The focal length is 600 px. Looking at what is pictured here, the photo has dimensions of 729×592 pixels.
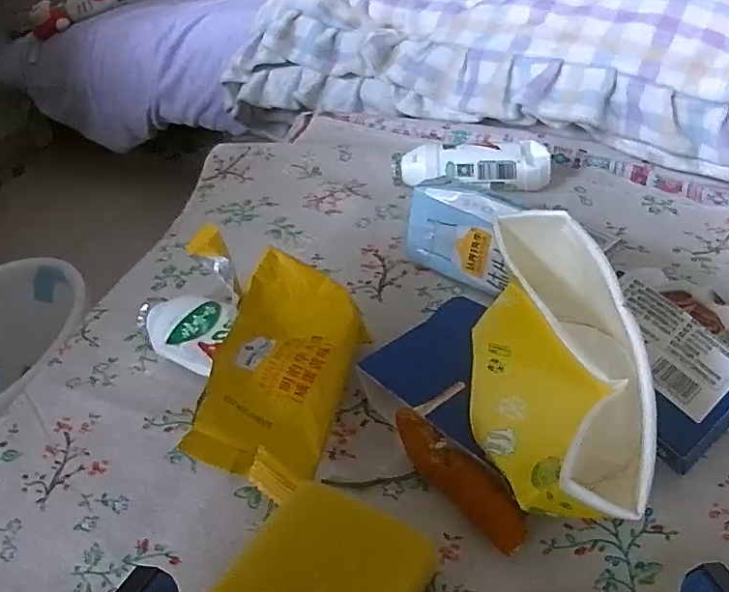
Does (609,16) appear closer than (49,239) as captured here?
Yes

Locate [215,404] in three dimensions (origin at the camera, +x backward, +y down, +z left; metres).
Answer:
(-0.239, 0.043, 0.062)

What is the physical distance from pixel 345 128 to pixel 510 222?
33.6 centimetres

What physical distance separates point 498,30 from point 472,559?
44.4cm

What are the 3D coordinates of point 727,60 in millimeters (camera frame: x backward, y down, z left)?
(-366, -192, -262)

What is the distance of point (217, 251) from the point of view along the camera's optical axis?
0.29 m

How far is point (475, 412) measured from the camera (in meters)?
0.22

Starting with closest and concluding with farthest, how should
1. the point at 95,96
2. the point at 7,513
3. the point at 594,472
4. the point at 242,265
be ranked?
the point at 594,472
the point at 7,513
the point at 242,265
the point at 95,96

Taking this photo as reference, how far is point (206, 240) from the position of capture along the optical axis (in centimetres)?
30.7

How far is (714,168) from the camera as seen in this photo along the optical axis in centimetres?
40.3

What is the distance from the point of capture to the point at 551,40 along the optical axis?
45.0cm

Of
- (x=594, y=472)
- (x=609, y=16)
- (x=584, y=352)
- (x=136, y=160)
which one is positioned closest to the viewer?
(x=594, y=472)

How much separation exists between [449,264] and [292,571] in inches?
8.28

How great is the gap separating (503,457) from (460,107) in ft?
1.24

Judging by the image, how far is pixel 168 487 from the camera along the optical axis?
252 millimetres

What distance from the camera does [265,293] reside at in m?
0.29

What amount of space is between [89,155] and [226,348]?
1553mm

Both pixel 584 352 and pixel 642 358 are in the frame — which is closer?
pixel 642 358

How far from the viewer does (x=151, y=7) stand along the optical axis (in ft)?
3.47

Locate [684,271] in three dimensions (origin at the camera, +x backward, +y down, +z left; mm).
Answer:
(-347, -22, -204)

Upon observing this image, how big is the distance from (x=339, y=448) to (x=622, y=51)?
371mm

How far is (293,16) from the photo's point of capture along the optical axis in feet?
1.93
